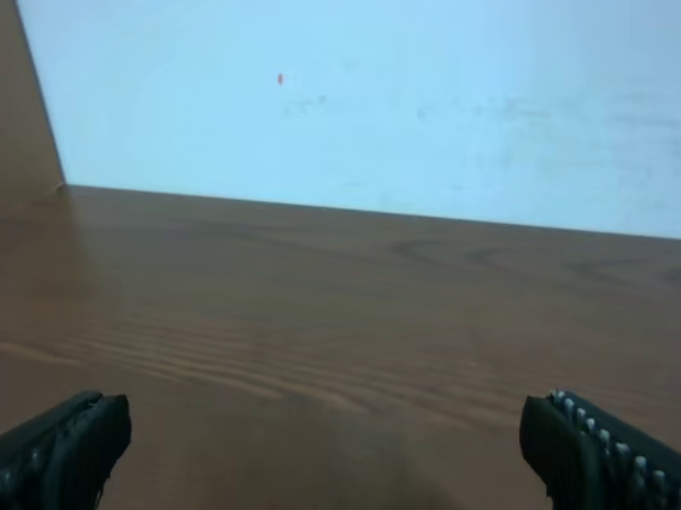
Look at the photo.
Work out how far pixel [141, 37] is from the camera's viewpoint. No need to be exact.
58 cm.
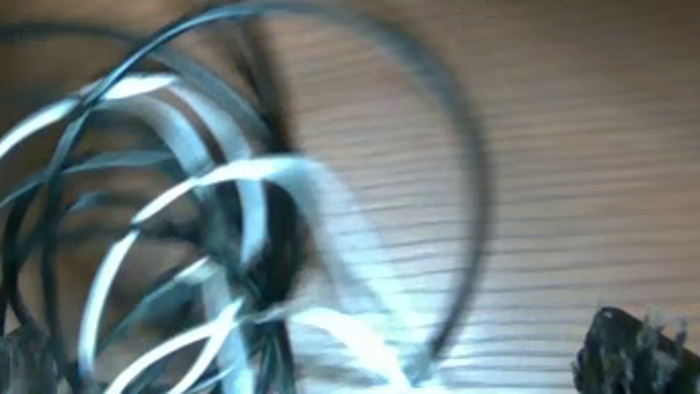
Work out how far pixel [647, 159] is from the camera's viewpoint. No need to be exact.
20 cm.
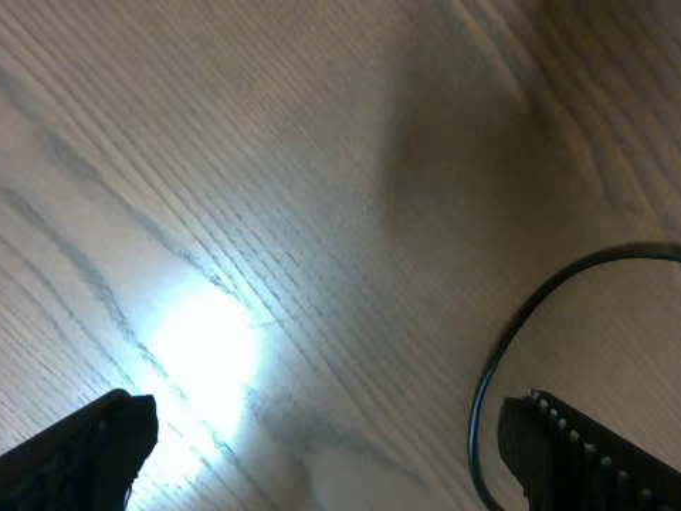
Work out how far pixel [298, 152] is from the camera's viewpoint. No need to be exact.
25 cm.
